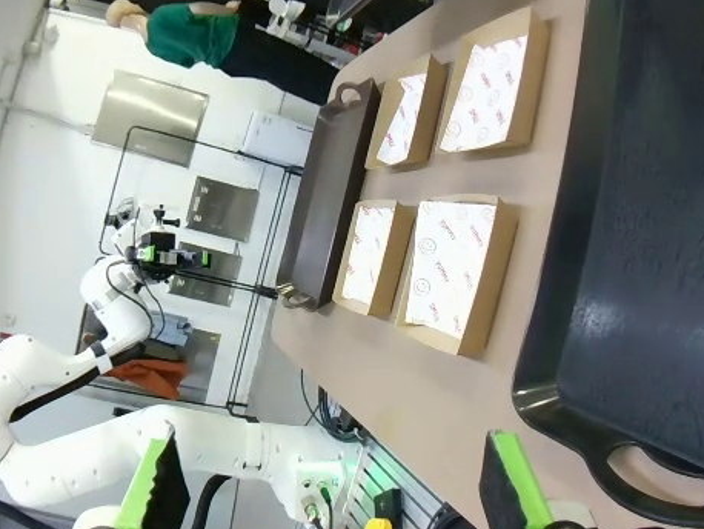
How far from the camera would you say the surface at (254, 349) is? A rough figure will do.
Approx. 433 centimeters.
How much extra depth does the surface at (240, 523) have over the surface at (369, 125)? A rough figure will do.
Approx. 304 centimeters.
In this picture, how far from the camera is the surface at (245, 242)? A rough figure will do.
Approx. 430 centimeters.
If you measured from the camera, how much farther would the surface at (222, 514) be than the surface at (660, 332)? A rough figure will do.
Approx. 395 centimeters.
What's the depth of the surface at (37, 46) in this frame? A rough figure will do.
Approx. 359 centimeters.
